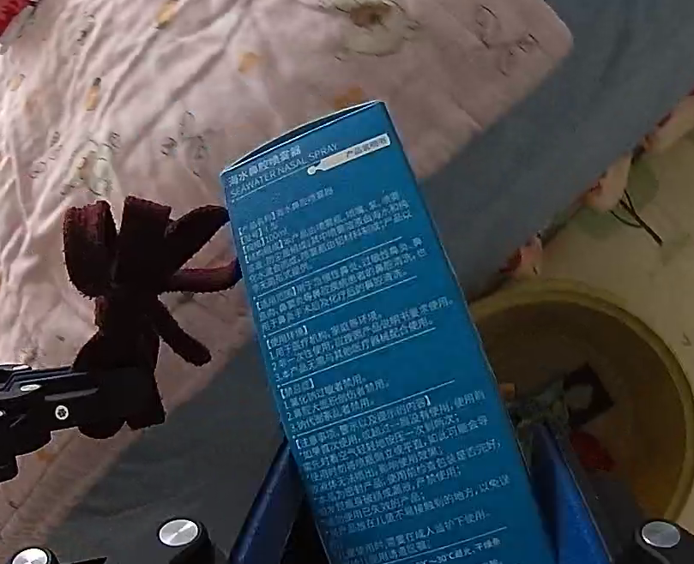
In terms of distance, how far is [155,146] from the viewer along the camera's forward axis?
0.275 metres

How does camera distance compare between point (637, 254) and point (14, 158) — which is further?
point (637, 254)

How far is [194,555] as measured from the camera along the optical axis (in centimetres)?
7.2

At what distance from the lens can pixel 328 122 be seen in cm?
12.4

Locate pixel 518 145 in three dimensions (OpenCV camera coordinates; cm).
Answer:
(11.0, -9.0, 32.2)

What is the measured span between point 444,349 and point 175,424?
31.9 centimetres

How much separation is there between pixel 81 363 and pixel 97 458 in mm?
190

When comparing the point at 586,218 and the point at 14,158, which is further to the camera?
the point at 586,218

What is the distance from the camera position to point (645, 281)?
2.057 feet

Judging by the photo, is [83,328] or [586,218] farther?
[586,218]

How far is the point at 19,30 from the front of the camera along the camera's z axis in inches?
15.23

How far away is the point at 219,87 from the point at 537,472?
0.243 m

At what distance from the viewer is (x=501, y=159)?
0.325m

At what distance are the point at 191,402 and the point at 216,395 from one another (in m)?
0.019

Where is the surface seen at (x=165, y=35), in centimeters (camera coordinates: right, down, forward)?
(-11.6, -15.2, 28.8)

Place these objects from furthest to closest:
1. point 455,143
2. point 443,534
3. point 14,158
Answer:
point 14,158 → point 455,143 → point 443,534

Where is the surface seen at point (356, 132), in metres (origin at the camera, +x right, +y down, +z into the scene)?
(0.002, -0.035, 0.121)

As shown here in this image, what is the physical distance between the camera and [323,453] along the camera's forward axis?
0.105 metres

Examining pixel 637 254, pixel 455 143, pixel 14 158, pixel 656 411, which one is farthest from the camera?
pixel 637 254

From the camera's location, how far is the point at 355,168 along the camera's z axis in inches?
4.65

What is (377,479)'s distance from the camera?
0.328 feet

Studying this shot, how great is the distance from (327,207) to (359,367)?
0.037 metres

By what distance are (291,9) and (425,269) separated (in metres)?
0.207
